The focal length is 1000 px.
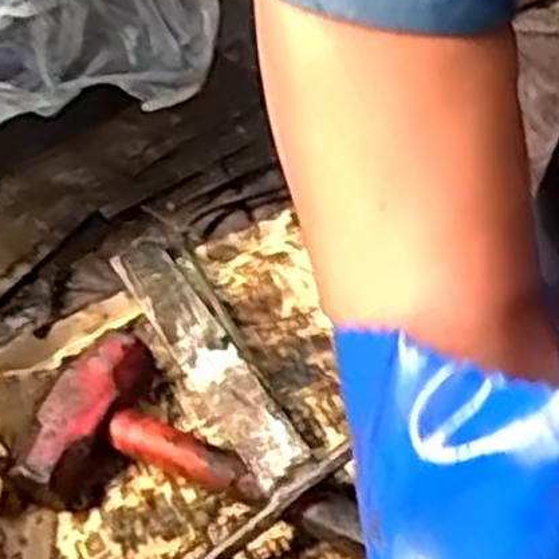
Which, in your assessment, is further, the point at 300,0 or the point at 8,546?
the point at 8,546

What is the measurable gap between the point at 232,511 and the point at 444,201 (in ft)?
1.161

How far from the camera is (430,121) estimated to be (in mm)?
275

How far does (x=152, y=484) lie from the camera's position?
0.604m

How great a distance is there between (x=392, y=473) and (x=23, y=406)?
1.367 ft

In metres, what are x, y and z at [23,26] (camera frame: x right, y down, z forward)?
(-0.156, -0.155, 0.625)

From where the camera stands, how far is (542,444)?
0.784 ft

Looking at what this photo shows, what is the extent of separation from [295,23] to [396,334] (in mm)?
94

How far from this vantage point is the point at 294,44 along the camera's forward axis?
0.949 ft

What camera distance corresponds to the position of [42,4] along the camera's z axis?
61.5 cm

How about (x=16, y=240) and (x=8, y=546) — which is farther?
(x=16, y=240)

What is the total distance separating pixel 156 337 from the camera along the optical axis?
2.176 feet

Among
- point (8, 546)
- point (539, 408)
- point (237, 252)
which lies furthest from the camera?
point (237, 252)

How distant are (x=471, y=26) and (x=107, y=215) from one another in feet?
1.532

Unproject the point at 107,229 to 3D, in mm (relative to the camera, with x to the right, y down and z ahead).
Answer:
(-119, -35, 710)

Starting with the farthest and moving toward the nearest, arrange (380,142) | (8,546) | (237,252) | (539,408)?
(237,252)
(8,546)
(380,142)
(539,408)

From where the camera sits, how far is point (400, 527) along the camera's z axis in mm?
251

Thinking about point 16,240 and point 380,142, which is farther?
point 16,240

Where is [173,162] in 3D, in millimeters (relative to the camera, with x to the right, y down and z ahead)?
(-76, -84, 730)

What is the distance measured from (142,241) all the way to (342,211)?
0.422 m

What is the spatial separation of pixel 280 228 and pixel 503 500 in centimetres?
44.4

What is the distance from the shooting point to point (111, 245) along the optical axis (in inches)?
27.84

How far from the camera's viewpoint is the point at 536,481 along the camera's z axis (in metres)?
0.241
